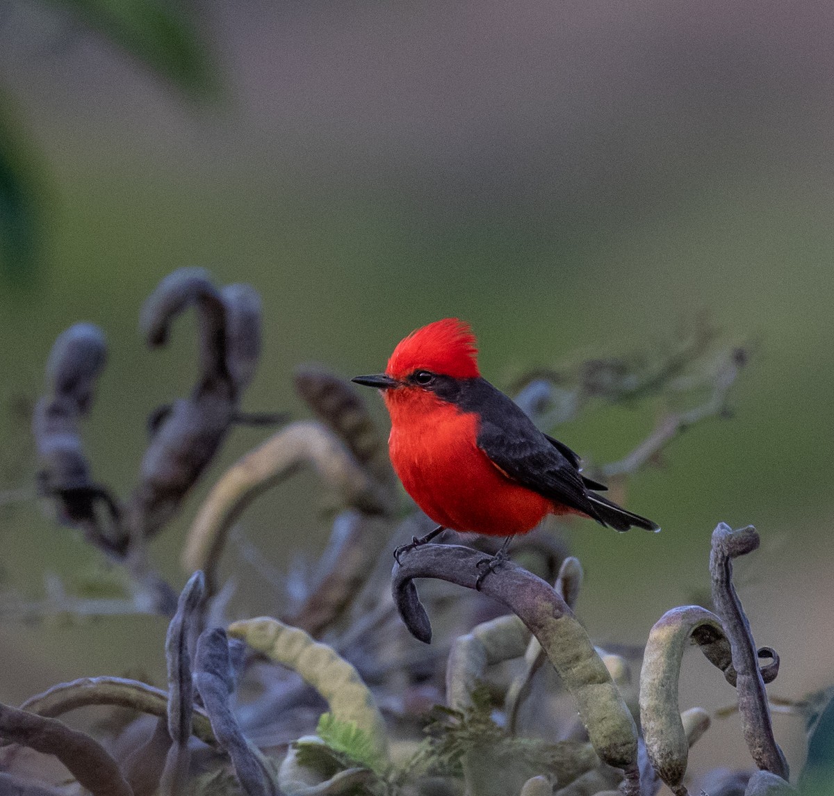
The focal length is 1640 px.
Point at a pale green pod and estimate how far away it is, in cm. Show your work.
Position in the image: (112, 696)
Endpoints: (30, 696), (205, 713)
Apparent size = √((205 − 30)² + (713 − 696)²) = 176 px
Real size ≈ 6.0 cm
Depth = focal length × real size / apparent size = 1640 × 6.0 / 176 = 55.9 cm
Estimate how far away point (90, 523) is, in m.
0.844
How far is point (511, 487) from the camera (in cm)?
72.3
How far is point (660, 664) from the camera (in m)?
0.513
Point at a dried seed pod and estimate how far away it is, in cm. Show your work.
Position in the image: (207, 398)
Endpoints: (154, 533), (229, 286)
Apparent size = √((229 − 154)² + (533 − 286)²) = 258 px
Real size ≈ 12.8 cm
Depth = focal length × real size / apparent size = 1640 × 12.8 / 258 = 81.4 cm
